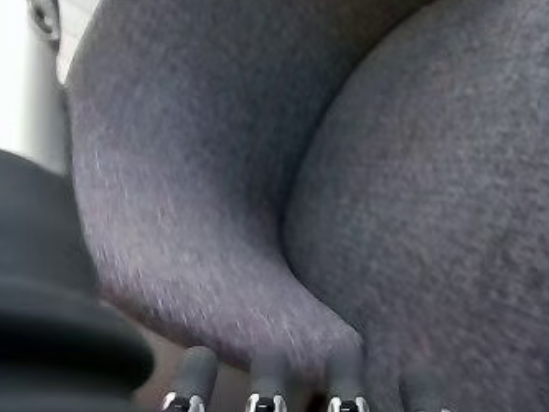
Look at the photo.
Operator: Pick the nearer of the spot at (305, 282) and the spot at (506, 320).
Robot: The spot at (506, 320) is nearer.
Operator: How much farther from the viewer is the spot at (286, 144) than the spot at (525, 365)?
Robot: Roughly 49 cm.
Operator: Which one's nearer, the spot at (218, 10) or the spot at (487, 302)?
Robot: It looks like the spot at (487, 302) is nearer.
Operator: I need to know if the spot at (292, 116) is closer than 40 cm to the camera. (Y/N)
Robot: N.
